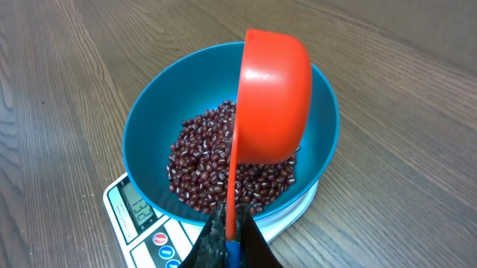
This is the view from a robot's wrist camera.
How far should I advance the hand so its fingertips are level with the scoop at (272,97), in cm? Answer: Around 2.4 cm to go.
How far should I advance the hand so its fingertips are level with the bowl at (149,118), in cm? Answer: Around 13.3 cm to go.
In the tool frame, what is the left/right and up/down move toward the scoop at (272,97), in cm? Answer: It's 1.5 cm right and 4.3 cm up.
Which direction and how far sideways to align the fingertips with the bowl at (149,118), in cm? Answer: Close to 8.0 cm left.
